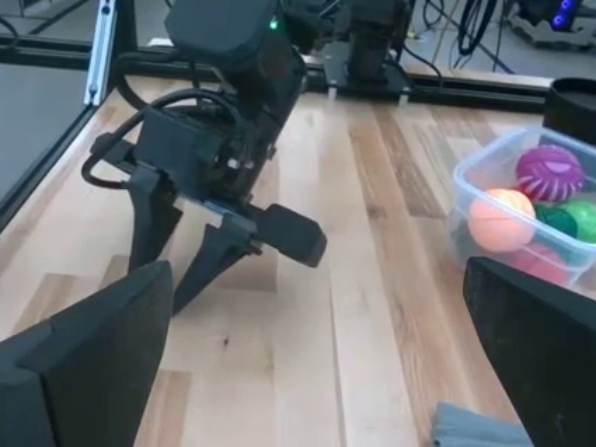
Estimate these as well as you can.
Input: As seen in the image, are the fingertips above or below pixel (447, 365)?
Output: In the image, the fingertips are above pixel (447, 365).
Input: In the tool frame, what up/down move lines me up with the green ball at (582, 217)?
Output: The up/down offset of the green ball at (582, 217) from the tool axis, in the end effector's frame, is 0.099 m down.
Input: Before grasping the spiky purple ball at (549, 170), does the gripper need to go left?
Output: no
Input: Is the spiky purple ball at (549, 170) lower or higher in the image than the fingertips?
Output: In the image, the spiky purple ball at (549, 170) appears higher than the fingertips.
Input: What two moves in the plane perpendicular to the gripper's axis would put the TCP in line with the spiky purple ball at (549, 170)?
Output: It's 0.234 m right and 0.066 m down.
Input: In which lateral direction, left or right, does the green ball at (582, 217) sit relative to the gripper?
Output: I'd say right.
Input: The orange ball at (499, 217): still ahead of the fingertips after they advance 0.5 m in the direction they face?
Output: no
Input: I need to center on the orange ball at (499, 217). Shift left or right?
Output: Pretty sure it's right.
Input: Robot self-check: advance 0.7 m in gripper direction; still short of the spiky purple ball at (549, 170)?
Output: no
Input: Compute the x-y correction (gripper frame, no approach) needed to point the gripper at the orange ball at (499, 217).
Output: Move the gripper 0.154 m right and 0.077 m down.
